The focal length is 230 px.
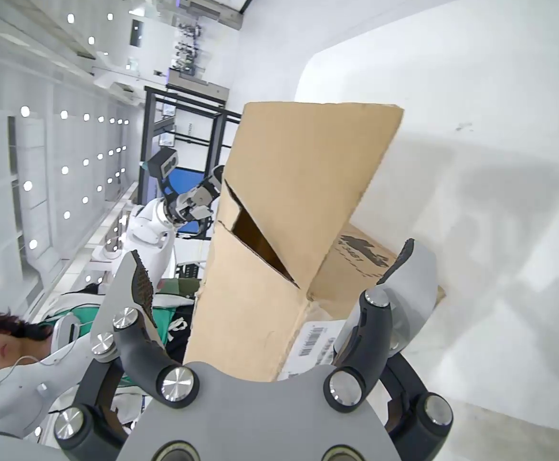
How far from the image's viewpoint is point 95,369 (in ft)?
0.235

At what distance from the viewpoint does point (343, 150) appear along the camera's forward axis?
127mm

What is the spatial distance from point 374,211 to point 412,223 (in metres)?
0.057

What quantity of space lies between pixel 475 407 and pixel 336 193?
22.6 centimetres

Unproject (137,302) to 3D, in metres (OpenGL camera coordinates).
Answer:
(-0.056, -0.029, -0.087)

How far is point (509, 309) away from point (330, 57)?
0.463 metres

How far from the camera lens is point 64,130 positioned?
12.585 ft

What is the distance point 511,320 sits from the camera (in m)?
0.169

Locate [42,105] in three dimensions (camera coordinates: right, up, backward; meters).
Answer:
(-3.792, 2.001, -3.272)

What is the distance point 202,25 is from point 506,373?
5337 mm

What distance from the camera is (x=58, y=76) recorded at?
3.445 metres

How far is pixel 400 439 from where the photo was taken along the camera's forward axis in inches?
2.40

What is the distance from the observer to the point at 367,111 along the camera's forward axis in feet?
0.372

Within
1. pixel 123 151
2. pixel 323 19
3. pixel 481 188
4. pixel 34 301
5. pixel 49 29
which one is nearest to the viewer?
pixel 481 188

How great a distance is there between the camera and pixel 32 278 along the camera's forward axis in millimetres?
3552

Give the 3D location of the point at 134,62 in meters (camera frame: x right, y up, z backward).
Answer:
(-2.770, 3.205, -4.087)

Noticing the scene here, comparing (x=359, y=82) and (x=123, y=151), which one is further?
(x=123, y=151)

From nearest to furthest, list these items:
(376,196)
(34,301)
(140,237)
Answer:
(376,196)
(140,237)
(34,301)

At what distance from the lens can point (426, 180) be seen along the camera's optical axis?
0.793ft

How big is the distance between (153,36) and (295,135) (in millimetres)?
5693

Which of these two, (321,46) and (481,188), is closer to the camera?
(481,188)

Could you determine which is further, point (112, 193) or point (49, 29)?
point (112, 193)

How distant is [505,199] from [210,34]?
5186 mm
